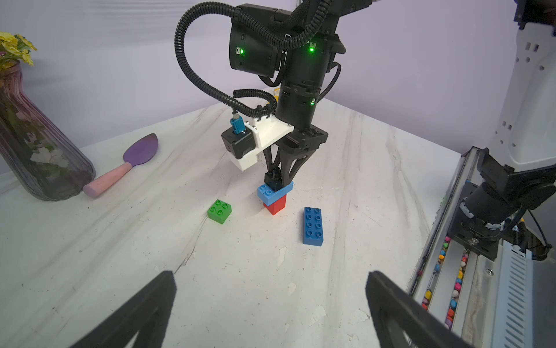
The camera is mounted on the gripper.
What left-right shift would put the TCP in line with the lego located at [313, 238] (centimeters)? Tell me briefly.
6.8 cm right, roughly.
After a 10 cm push forward along its pointing axis, is the end effector still shy of the lego located at [313, 238]?
Yes
